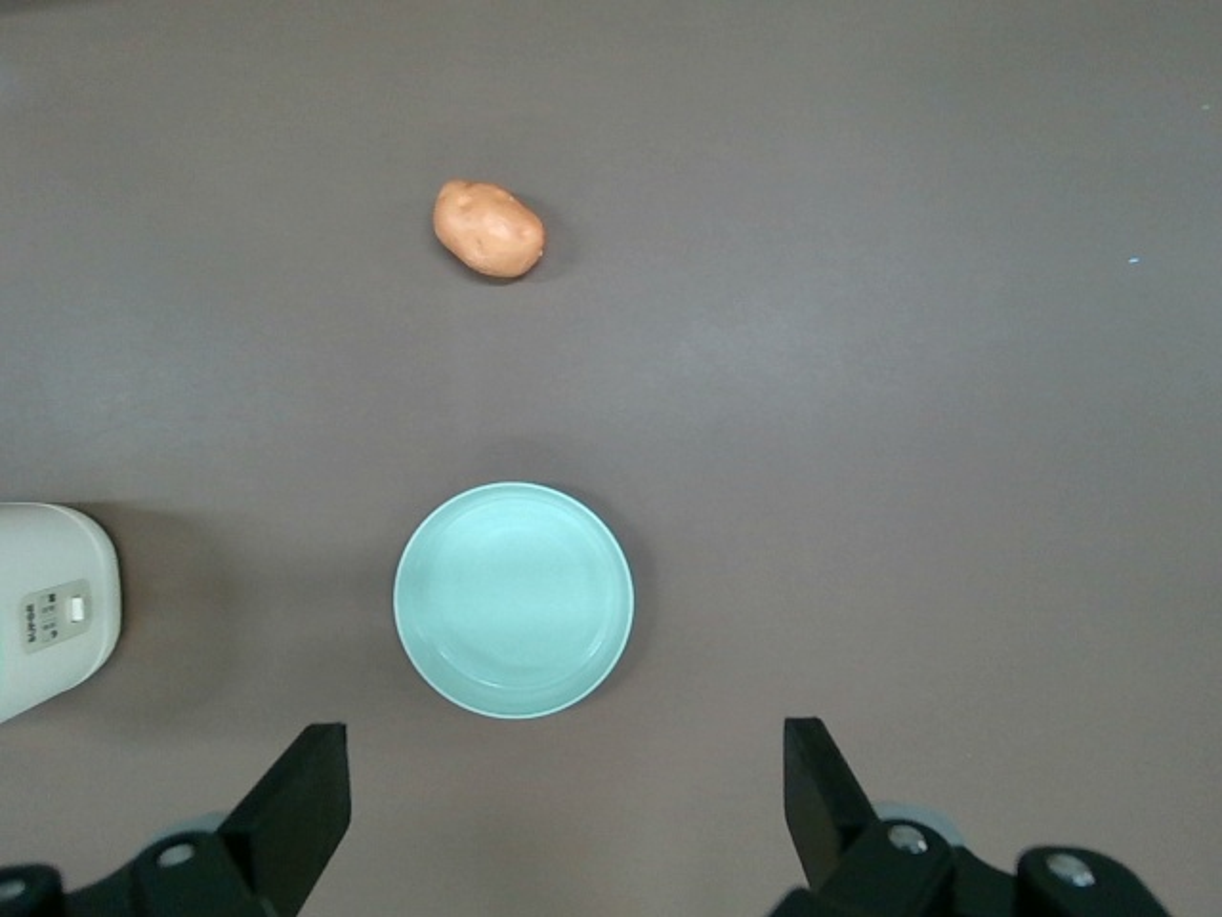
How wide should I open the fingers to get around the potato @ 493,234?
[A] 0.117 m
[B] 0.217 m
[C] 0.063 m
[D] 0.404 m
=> C
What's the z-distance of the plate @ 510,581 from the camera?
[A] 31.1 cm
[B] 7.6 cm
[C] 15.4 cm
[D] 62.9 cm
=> D
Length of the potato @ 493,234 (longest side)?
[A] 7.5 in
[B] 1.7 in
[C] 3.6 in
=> C
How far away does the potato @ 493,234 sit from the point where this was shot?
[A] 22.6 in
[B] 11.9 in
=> A
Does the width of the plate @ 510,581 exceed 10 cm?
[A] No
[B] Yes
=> B
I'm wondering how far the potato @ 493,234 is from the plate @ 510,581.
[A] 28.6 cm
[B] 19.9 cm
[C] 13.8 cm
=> A
